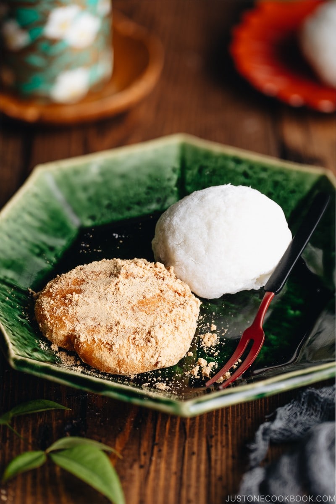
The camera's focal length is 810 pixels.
**Question:** Depth of the white mochi at pixel <222, 239> from the viewer? Roughly is fine.
**Answer:** 33 centimeters

**Question:** What is the distance between the camera and the black fork handle? Roughly is fine.
**Answer:** 35 centimeters

**Question:** Camera distance of the green leaf at pixel <79, 442>? Roughly is fine.
**Answer:** 29 centimeters

**Question:** Any idea how far the black fork handle at pixel <297, 244> is from the white mochi at pixel <222, 239>? Roughly is fine.
**Answer:** 4 centimeters

**Question:** From where this photo was taken, how far away is the red fork prong at pixel <245, 363>? Roughly is fine.
**Answer:** 31 centimeters

**Question:** Could you estimate how far point <192, 422> is from the camera? Roughly is fine.
**Answer:** 30 centimeters

**Question:** What is the depth separation between point <49, 301> and point <27, 94>, the farther of the two? Roughly is fine.
**Answer:** 14 centimeters

**Question:** Could you tell me how far apart the green leaf at pixel <79, 442> and the red fork prong at pixel <245, 363> really are? Roughly is fine.
**Answer:** 7 centimeters

